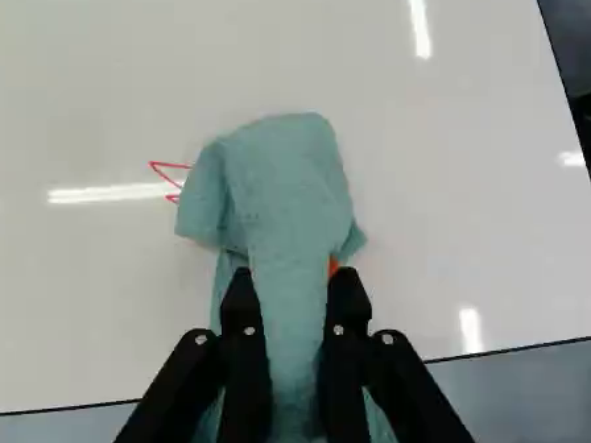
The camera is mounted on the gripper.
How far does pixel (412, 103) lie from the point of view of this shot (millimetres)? about 229 millimetres
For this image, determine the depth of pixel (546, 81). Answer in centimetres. about 23.8 centimetres
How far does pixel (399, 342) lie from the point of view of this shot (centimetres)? about 12.4 centimetres
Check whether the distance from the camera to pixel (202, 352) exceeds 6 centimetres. yes
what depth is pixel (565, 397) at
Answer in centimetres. about 96.8 centimetres
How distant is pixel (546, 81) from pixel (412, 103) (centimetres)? about 11.2 centimetres
